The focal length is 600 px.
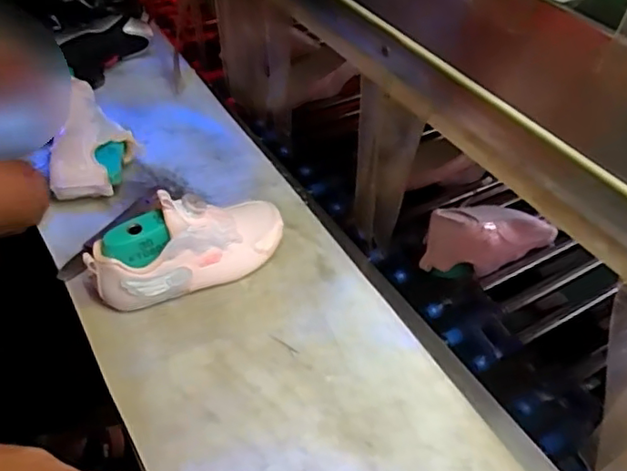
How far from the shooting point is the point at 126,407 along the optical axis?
20.05 inches

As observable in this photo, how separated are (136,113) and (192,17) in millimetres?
376

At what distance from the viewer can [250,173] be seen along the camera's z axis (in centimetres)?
75.5

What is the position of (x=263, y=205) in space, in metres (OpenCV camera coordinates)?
(-0.055, -0.033, 0.659)

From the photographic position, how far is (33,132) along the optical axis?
0.701 m

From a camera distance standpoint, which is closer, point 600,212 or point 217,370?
point 600,212

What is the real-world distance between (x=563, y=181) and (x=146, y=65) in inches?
28.34

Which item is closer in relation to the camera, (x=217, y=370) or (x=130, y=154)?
(x=217, y=370)

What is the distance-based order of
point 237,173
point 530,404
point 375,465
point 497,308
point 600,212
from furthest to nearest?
point 237,173
point 497,308
point 530,404
point 375,465
point 600,212

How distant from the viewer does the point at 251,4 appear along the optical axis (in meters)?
0.877

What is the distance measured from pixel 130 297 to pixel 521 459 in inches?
14.85

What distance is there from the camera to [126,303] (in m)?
0.566

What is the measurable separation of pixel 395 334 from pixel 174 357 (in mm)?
212

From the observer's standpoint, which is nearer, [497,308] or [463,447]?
[463,447]

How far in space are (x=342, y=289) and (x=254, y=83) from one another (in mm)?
527

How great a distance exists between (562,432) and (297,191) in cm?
39.3

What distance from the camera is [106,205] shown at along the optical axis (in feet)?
2.292

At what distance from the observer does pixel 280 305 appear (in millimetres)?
593

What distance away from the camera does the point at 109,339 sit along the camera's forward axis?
21.89 inches

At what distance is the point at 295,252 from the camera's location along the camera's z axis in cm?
65.5

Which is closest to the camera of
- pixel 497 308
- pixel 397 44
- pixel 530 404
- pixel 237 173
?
pixel 397 44

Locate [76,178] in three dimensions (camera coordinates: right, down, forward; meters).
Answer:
(-0.261, -0.063, 0.659)

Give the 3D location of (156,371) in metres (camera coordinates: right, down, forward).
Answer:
(-0.140, 0.122, 0.535)
